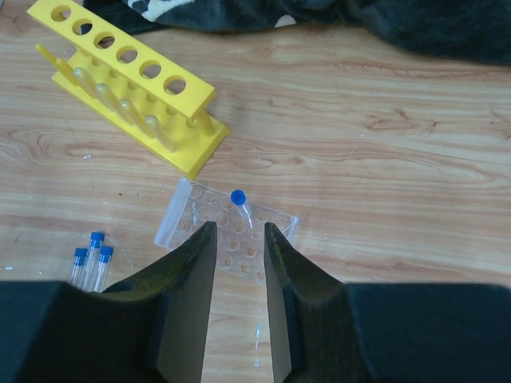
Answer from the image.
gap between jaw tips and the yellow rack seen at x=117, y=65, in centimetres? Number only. 24.7
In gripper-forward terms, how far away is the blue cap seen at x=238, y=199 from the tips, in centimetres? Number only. 8.7
